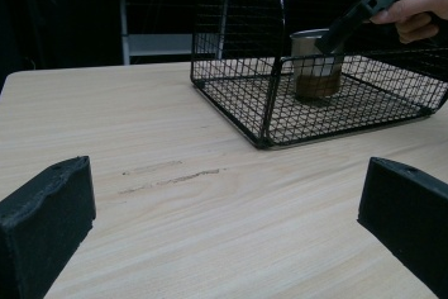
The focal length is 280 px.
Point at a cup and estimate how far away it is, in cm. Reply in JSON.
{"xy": [309, 81], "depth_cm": 39.1}
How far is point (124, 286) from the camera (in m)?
0.163
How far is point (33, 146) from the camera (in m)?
0.279
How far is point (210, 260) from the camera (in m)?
0.182
